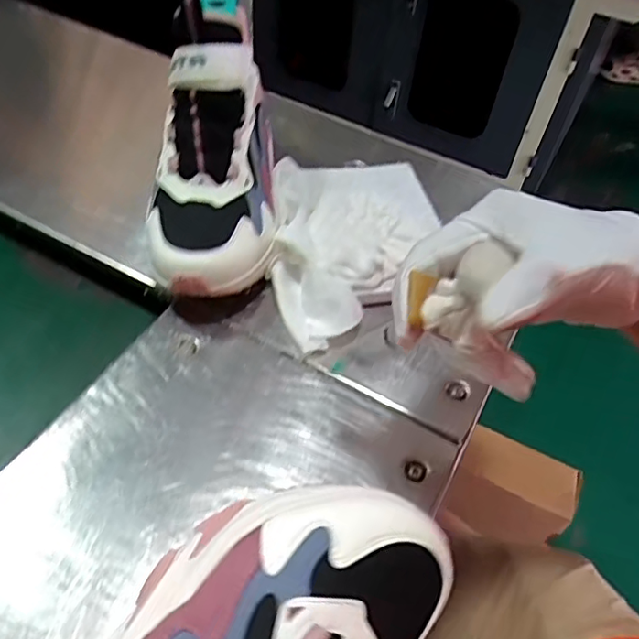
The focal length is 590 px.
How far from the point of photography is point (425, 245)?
0.282 m

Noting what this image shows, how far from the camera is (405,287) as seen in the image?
0.888ft

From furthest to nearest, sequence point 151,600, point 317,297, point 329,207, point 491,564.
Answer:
1. point 491,564
2. point 329,207
3. point 317,297
4. point 151,600

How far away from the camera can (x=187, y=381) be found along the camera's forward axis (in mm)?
404

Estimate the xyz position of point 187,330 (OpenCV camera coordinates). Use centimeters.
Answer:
(-9.7, 0.8, 43.1)

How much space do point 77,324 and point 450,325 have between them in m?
0.332

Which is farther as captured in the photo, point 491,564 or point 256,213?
point 491,564

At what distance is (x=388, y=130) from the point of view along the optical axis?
5.888ft

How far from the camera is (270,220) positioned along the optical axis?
45.6cm

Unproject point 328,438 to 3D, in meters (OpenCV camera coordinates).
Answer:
(0.006, 0.077, 0.384)

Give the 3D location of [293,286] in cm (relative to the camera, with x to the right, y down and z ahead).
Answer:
(-2.0, -2.6, 45.6)

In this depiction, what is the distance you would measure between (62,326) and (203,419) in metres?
0.169

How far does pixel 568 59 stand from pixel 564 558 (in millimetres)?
1247

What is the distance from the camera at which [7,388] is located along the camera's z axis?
1.423ft

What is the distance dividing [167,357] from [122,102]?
856 mm

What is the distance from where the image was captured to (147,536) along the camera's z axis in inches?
13.14

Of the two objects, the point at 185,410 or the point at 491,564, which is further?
the point at 491,564

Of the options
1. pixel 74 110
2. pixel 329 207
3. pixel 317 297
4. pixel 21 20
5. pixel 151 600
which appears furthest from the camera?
pixel 74 110

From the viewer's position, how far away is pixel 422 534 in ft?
0.896

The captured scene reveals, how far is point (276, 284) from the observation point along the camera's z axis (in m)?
0.452

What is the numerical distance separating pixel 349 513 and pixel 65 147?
1190mm

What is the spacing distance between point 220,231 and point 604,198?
206.0 cm

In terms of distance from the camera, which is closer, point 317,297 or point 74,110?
point 317,297
